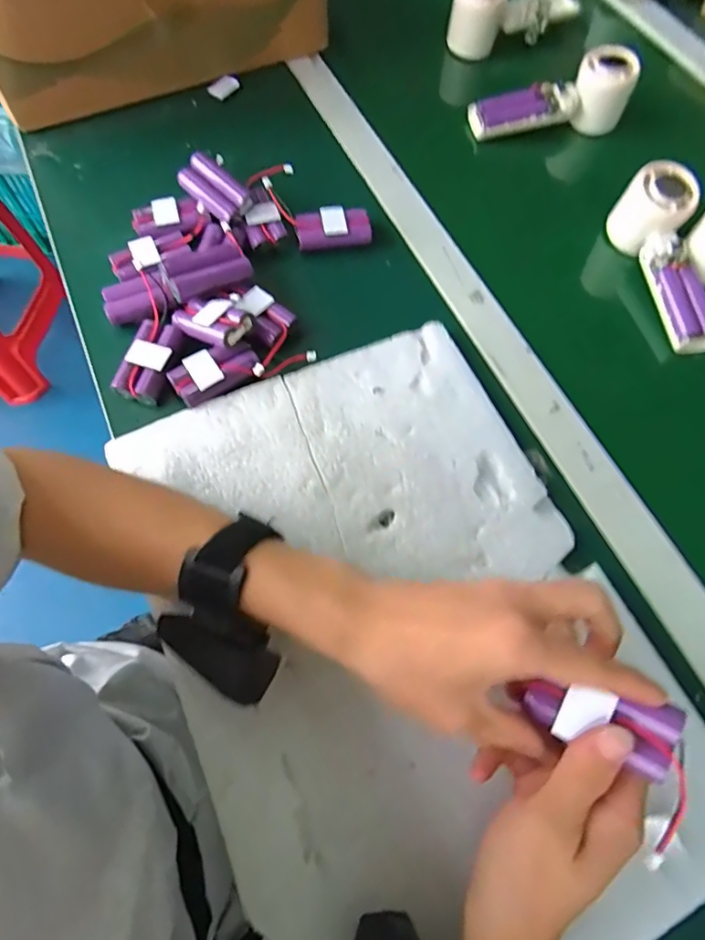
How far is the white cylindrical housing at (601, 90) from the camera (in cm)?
53.8
